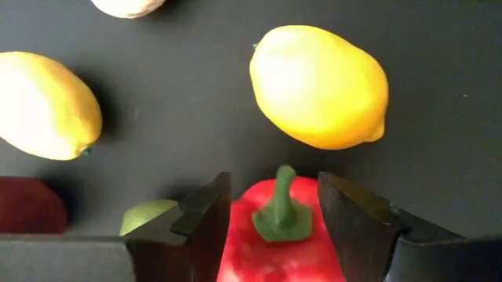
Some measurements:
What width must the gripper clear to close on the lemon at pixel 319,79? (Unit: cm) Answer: approximately 4.4 cm
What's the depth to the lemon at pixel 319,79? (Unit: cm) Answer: approximately 9.8 cm
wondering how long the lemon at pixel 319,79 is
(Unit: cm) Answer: approximately 6.2 cm
